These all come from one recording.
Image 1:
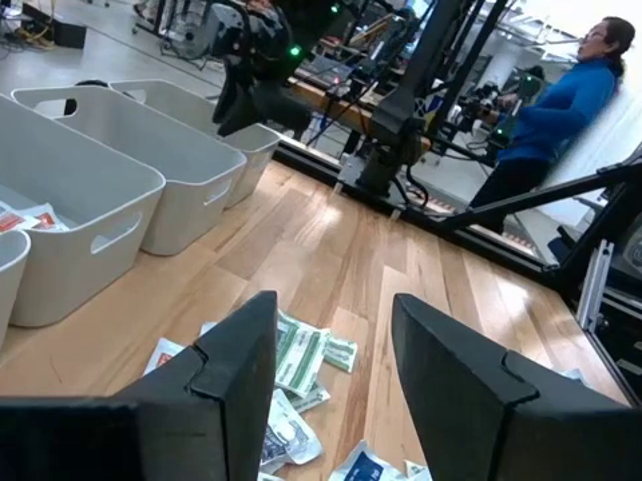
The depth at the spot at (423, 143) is 742 mm.
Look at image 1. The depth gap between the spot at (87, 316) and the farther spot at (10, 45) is 2709 mm.
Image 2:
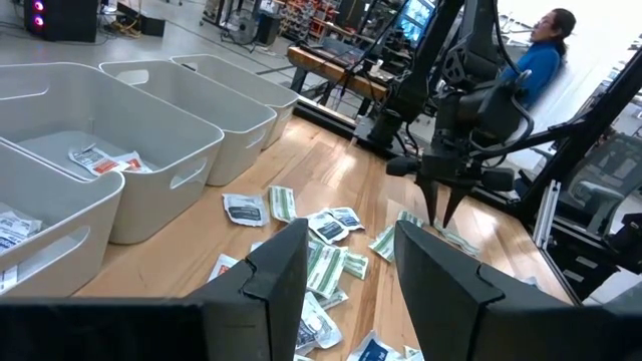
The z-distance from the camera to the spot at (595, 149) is 680 mm.
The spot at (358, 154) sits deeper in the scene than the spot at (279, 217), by 310 mm.
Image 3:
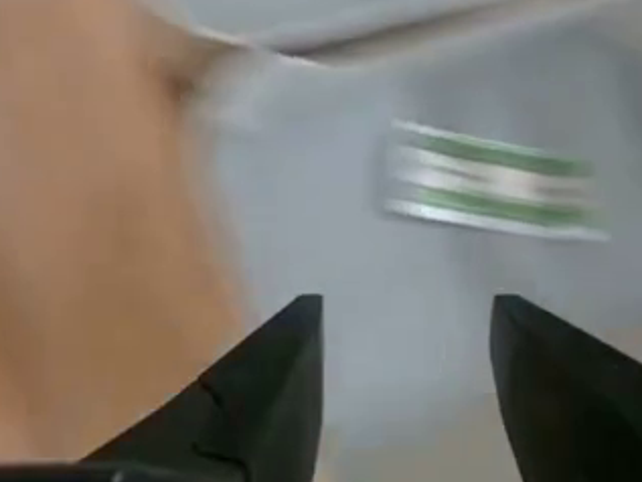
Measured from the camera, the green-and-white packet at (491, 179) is 245 mm away.
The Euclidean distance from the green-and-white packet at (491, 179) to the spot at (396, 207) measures 40 mm.
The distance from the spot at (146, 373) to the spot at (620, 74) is 213 mm.
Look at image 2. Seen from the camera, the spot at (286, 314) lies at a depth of 74 mm.
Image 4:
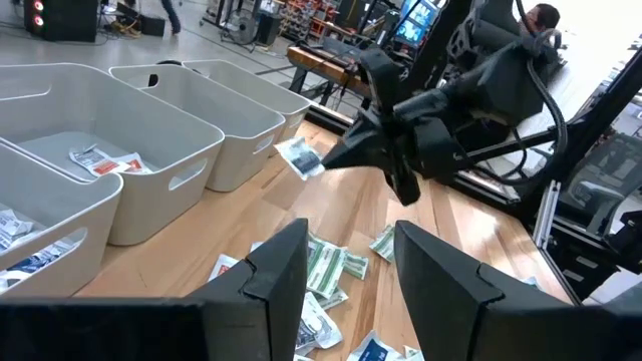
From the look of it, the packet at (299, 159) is 367 mm from the camera.
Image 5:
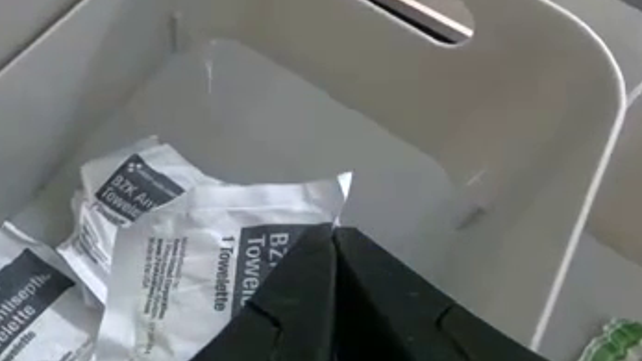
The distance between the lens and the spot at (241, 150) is 208 mm.
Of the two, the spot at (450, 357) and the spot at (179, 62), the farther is the spot at (179, 62).
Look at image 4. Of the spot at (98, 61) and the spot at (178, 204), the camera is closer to the spot at (178, 204).
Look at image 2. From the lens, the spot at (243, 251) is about 323 mm away.
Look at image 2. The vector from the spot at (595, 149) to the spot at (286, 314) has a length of 848 mm.
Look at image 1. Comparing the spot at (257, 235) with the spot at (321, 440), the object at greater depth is the spot at (257, 235).
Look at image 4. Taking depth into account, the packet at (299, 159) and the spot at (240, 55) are 3804 mm apart.
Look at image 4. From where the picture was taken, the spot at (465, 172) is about 787 mm away.
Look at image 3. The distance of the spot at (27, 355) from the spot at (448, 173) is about 152 mm.
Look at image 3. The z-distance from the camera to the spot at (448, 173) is 240 mm.
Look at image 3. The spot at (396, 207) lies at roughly 234 mm from the camera.
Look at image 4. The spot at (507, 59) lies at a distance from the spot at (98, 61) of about 3024 mm.
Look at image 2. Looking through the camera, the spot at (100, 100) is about 369 mm away.
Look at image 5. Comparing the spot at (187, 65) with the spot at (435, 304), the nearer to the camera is the spot at (435, 304).
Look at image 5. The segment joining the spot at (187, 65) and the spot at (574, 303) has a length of 157 mm.
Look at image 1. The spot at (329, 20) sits 463 mm from the camera.
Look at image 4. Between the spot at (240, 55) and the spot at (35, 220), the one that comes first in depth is the spot at (35, 220).
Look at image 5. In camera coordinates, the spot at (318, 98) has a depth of 223 mm.
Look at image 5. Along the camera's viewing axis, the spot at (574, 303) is 204 mm out.
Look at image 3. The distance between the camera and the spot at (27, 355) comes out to 198 mm.
